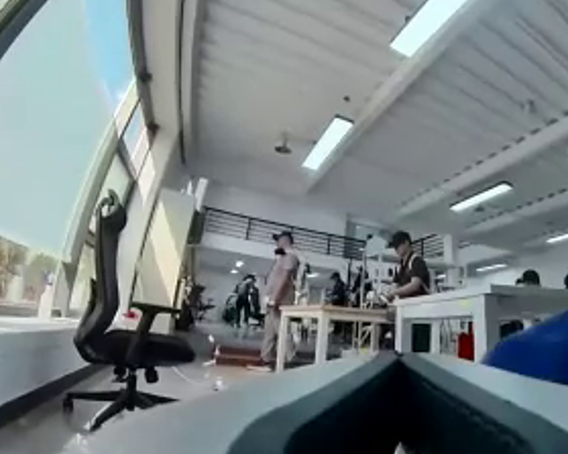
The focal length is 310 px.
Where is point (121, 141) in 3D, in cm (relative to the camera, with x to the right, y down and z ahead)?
(-145.6, -70.9, 271.4)

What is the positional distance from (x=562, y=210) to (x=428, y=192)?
7.411 ft

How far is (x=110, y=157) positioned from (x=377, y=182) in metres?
3.556

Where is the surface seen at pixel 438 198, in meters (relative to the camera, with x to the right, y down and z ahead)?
(2.316, -0.424, 4.260)

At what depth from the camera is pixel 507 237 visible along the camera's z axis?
13.794ft

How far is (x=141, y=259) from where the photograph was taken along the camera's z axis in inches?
129.09

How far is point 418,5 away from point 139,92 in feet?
8.314

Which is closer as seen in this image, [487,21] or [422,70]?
[487,21]

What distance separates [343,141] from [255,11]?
67.21 inches

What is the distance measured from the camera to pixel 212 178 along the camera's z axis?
4.963 meters

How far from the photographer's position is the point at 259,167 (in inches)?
194.97

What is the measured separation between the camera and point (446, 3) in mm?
1396

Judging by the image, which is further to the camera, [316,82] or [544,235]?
[544,235]

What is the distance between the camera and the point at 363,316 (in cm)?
185.1

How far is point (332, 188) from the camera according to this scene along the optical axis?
510.2 centimetres

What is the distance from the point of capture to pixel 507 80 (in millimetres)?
2104

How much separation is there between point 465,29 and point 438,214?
11.004 ft

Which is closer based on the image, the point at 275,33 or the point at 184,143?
the point at 275,33

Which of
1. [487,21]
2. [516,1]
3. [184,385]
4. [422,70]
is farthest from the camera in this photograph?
[184,385]

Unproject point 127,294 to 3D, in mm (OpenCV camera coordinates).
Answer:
(-1569, 660, 3139)

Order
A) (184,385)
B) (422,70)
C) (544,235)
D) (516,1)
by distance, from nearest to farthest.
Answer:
1. (516,1)
2. (422,70)
3. (184,385)
4. (544,235)

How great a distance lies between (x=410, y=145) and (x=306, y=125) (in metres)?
1.317

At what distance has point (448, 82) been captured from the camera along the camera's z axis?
7.834 feet
